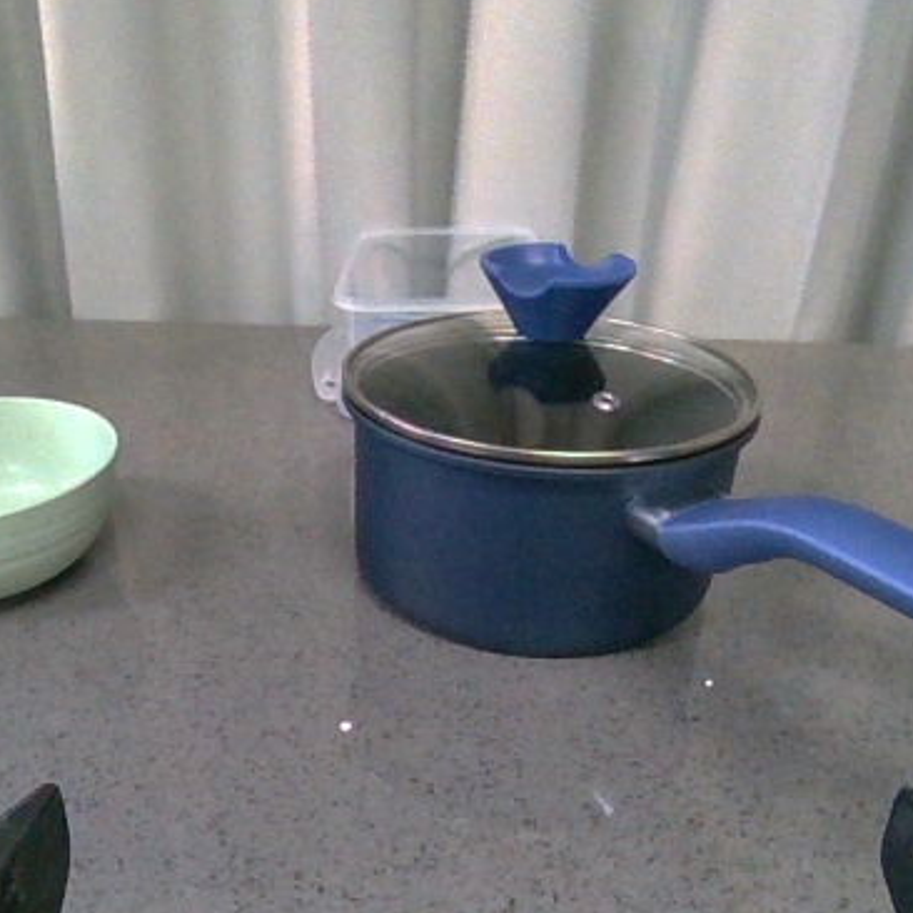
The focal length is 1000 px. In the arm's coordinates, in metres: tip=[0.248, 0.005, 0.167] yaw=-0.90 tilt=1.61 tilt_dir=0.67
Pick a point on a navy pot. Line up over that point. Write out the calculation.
Navy pot: pixel (540, 517)
Where the gripper would land: below the picture
Offset right in the picture ≈ 0.048 m
Offset up in the picture ≈ 0.248 m
Picture right, in the arm's axes = (cos(yaw), sin(yaw)) = (cos(-0.90), sin(-0.90)) = (0.622, -0.783)
Picture up, in the arm's axes = (-sin(yaw), cos(yaw)) = (0.783, 0.622)
Move = offset right × picture right + offset up × picture up = 0.048 × (0.622, -0.783) + 0.248 × (0.783, 0.622) = (0.224, 0.117) m
Target = tip + move = (0.248, 0.005) + (0.224, 0.117) = (0.472, 0.122) m
Length of the move = √(0.224² + 0.117²) = 0.253 m
Already lined up (within 0.02 m)? 0.253 ≥ 0.02, so no
